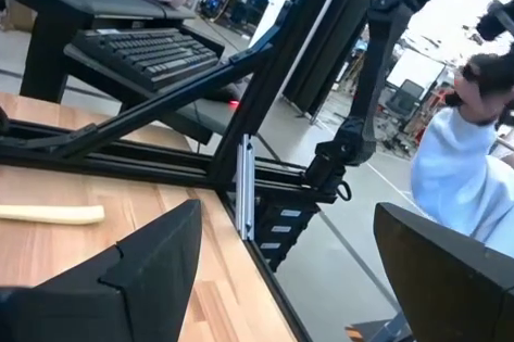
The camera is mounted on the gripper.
Left or right of the claw is the pale handle?
Answer: left
Where along the depth axis is the pale handle, counting from the camera?
Answer: approx. 35.6 cm
